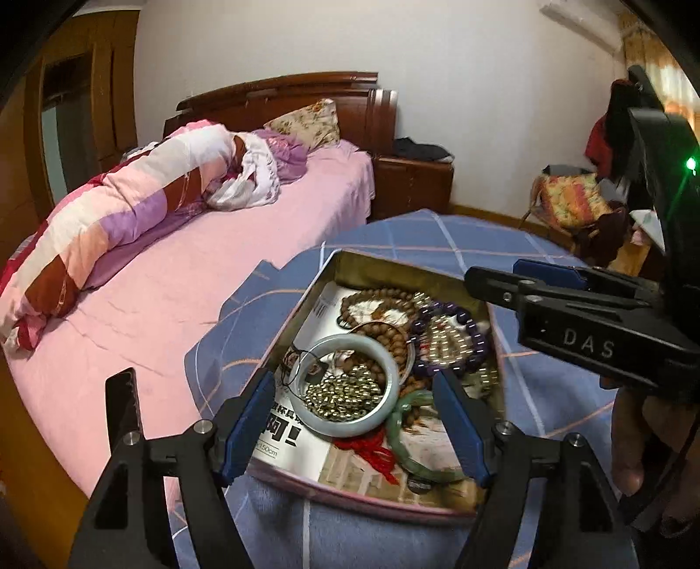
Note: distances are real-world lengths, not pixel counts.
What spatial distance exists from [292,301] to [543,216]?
148.4cm

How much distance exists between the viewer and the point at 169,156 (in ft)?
1.976

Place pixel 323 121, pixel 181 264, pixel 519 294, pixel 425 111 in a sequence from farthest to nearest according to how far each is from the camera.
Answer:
1. pixel 425 111
2. pixel 323 121
3. pixel 181 264
4. pixel 519 294

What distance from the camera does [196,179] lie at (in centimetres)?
70.6

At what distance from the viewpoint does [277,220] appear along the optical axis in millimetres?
760

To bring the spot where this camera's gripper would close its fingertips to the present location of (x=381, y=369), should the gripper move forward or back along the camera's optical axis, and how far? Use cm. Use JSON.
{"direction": "forward", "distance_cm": 4.3}

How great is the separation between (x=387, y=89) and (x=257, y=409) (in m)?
1.976

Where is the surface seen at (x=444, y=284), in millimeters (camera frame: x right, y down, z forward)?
(87, -17, 244)

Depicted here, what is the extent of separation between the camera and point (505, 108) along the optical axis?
1375 mm

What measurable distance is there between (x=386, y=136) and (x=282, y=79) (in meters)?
0.904

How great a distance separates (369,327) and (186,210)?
2.761 feet

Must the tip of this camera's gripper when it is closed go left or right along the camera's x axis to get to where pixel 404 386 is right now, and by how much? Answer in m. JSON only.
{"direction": "right", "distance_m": 0.037}

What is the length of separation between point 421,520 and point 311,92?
208.7 cm

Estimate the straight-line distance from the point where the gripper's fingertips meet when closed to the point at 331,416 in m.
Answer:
0.044

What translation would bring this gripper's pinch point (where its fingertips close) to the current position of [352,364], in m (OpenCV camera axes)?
(0.001, 0.008, 0.049)

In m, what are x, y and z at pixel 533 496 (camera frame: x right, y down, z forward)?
(0.129, 0.139, 0.121)

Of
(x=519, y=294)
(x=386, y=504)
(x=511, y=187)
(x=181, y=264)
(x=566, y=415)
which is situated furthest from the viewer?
(x=511, y=187)

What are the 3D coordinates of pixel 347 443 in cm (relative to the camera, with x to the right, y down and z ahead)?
(-0.3, 8.7, 15.0)

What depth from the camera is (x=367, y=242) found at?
0.352 m

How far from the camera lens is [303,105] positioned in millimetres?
1466

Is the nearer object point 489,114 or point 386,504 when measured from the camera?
point 386,504

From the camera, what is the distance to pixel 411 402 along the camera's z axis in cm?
16.5

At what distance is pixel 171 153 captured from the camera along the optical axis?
605 mm

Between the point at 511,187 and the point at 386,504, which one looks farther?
the point at 511,187

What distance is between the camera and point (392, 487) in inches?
5.21

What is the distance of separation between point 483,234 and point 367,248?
210 mm
